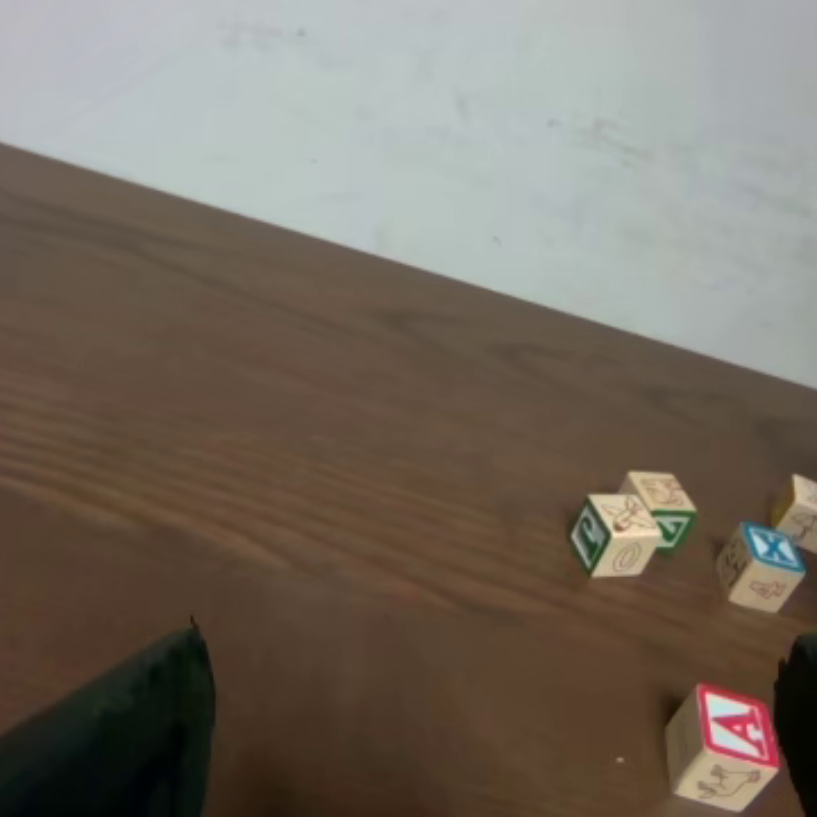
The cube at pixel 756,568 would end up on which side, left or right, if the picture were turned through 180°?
Left
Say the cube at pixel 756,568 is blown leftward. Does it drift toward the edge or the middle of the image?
The middle
